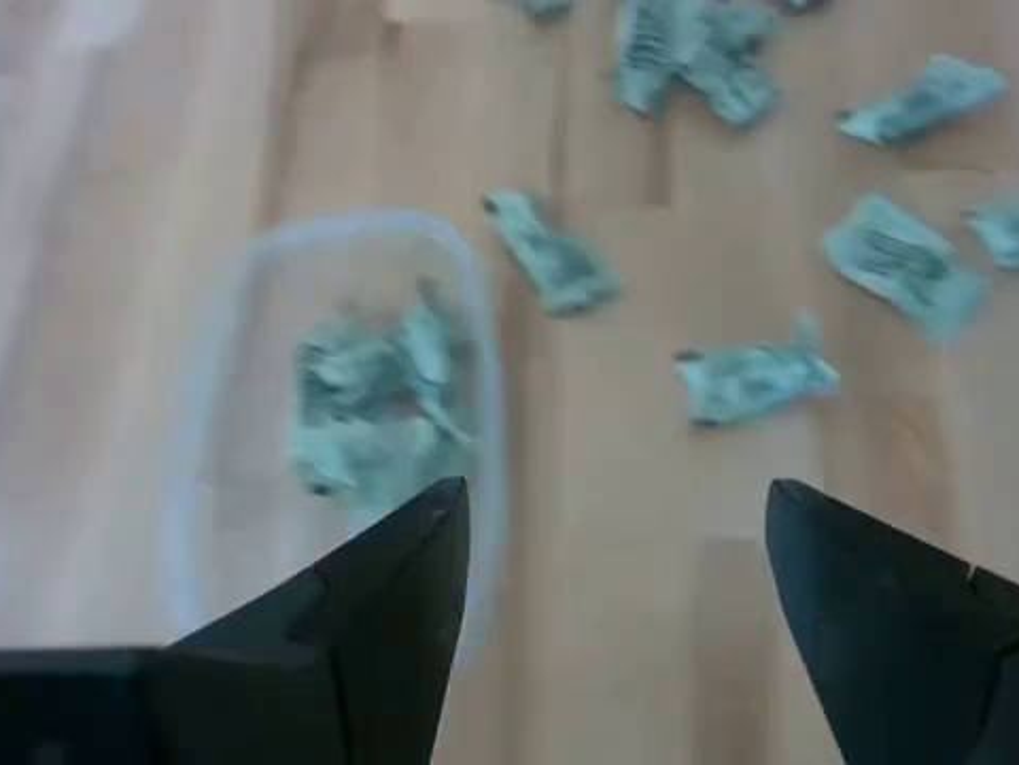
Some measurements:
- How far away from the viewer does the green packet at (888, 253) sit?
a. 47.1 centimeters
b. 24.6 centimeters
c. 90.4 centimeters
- b.
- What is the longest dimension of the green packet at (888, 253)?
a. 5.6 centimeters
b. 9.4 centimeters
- a.
